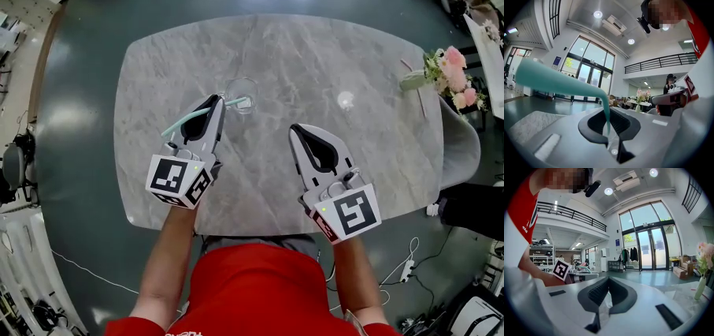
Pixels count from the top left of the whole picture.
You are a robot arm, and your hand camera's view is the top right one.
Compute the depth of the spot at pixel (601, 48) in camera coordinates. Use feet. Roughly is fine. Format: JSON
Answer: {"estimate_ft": 12}
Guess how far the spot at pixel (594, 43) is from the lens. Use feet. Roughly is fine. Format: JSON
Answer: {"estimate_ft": 11}
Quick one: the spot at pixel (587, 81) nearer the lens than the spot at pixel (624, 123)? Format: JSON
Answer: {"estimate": false}
